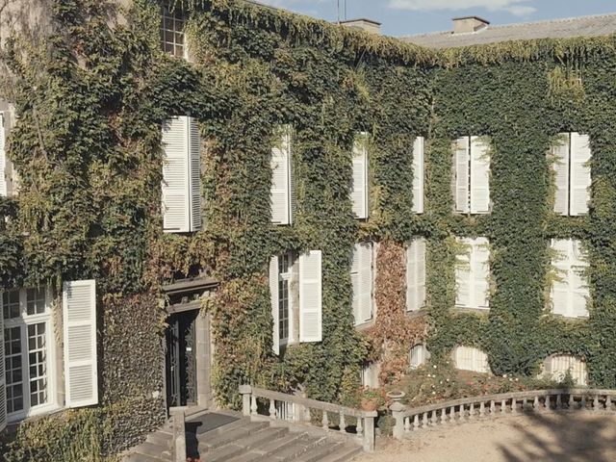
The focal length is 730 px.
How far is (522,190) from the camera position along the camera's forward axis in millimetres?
19547

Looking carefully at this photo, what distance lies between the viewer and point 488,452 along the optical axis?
14.2 metres

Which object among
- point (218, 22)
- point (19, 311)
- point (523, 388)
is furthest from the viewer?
point (523, 388)

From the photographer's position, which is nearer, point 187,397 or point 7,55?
point 7,55

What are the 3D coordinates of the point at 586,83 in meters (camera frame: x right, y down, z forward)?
(7.09, -3.76, 18.67)

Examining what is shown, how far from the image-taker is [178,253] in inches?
543

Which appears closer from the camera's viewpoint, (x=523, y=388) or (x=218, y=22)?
(x=218, y=22)

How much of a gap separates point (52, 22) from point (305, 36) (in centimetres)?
616

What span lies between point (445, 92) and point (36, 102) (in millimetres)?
12058

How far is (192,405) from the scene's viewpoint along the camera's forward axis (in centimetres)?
1486

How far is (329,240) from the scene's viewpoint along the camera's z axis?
17.2m

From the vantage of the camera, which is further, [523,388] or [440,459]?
[523,388]

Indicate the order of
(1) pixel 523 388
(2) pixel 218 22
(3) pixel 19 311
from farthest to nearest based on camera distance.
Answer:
(1) pixel 523 388
(2) pixel 218 22
(3) pixel 19 311

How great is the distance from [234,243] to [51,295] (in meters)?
4.05

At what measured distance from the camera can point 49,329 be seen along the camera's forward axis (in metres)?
12.1

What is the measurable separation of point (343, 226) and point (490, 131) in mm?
5444

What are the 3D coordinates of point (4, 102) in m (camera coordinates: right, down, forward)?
(-4.95, -2.09, 11.97)

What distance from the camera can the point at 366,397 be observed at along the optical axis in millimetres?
17812

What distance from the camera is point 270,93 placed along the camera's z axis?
15602 mm

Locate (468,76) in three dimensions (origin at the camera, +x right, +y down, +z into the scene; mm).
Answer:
(4407, -4248, 20188)

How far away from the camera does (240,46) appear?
1498 centimetres

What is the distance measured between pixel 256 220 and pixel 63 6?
18.5ft

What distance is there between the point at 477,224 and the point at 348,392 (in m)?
6.06
